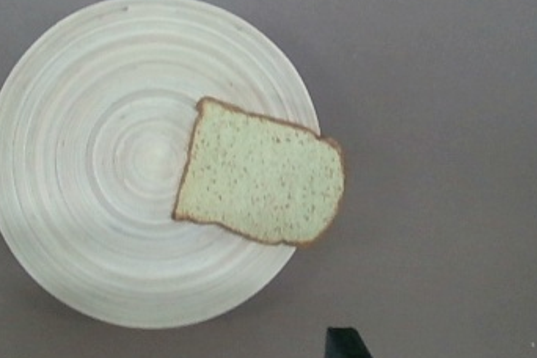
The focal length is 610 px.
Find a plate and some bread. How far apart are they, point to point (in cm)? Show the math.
Plate: pixel (93, 118), depth ≈ 56.0 cm
Bread: pixel (264, 179), depth ≈ 53.9 cm
Difference in the image plane ≈ 16.4 cm
Depth difference = 56.0 - 53.9 = 2.1 cm
Distance = √(difference in the image plane² + depth difference²) = √(16.4² + 2.1²) = 16.5 cm
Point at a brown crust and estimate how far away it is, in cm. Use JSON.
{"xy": [176, 215], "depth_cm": 55.6}
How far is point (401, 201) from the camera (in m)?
0.59
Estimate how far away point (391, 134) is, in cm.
58.9
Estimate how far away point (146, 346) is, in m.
0.59
